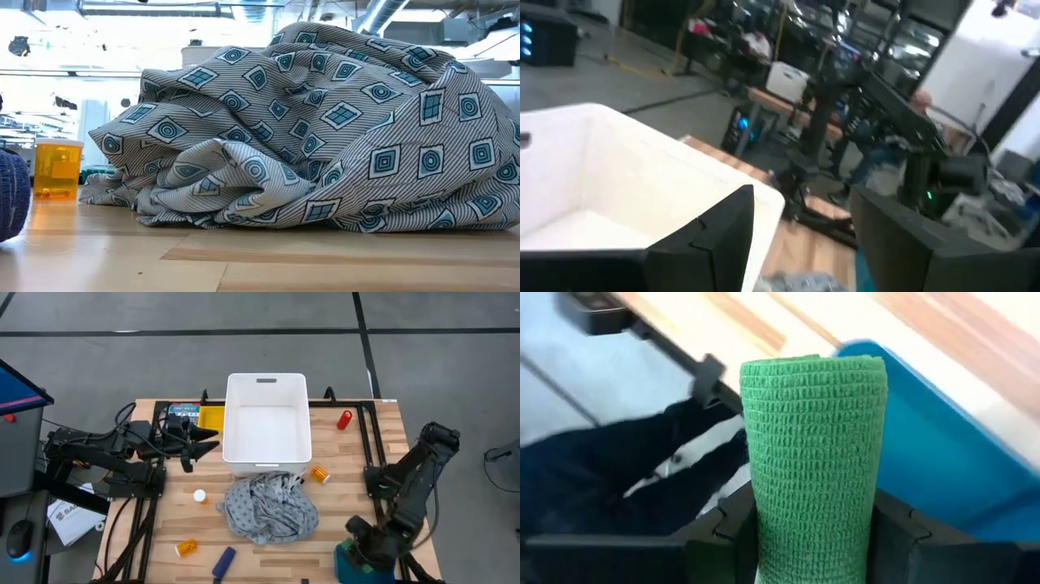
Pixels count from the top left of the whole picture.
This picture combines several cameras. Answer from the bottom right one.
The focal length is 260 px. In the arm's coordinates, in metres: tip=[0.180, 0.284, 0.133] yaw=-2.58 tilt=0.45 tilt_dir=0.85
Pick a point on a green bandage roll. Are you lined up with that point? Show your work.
Green bandage roll: at (813, 446)
Where the gripper would land: (806, 483)
Gap right in the picture ≈ 0.011 m
Gap up in the picture ≈ 0.034 m
Picture right, in the arm's axes = (cos(yaw), sin(yaw)) = (cos(-2.58), sin(-2.58)) = (-0.846, -0.533)
Picture up, in the arm's axes = (-sin(yaw), cos(yaw)) = (0.533, -0.846)
Move = gap right × picture right + gap up × picture up = 0.011 × (-0.846, -0.533) + 0.034 × (0.533, -0.846) = (0.009, -0.035) m
New position = tip + move = (0.180, 0.284) + (0.009, -0.035) = (0.189, 0.249) m
Length of the move = √(0.009² + (-0.035)²) = 0.036 m
Lined up (within 0.02 m)? 0.036 ≥ 0.02, so no
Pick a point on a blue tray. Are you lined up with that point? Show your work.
Blue tray: at (926, 438)
Where the gripper would land: (806, 483)
Gap right in the picture ≈ 0.056 m
Gap up in the picture ≈ -0.035 m, ignoring height (the point only appears above the landing spot because of the viewpoint)
Picture right, in the arm's axes = (cos(yaw), sin(yaw)) = (cos(-2.58), sin(-2.58)) = (-0.846, -0.533)
Picture up, in the arm's axes = (-sin(yaw), cos(yaw)) = (0.533, -0.846)
Move = gap right × picture right + gap up × picture up = 0.056 × (-0.846, -0.533) + (-0.035) × (0.533, -0.846) = (-0.066, 0.000) m
New position = tip + move = (0.180, 0.284) + (-0.066, 0.000) = (0.114, 0.284) m
Length of the move = √((-0.066)² + 0.000²) = 0.066 m
Lined up (within 0.02 m)? 0.066 ≥ 0.02, so no
